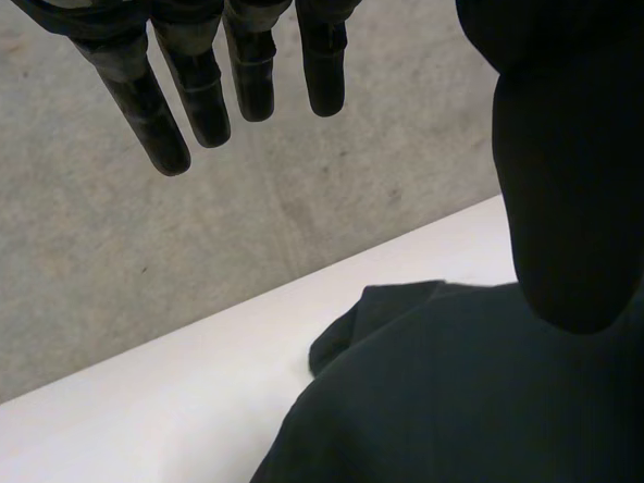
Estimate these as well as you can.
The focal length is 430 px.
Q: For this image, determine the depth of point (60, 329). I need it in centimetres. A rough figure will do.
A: roughly 57cm
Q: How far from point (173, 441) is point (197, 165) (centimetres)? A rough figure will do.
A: roughly 38cm
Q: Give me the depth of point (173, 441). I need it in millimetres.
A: roughly 353mm
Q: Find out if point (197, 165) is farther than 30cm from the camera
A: yes
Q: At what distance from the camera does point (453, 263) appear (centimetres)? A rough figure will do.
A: roughly 55cm
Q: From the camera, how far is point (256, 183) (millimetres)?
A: roughly 652mm
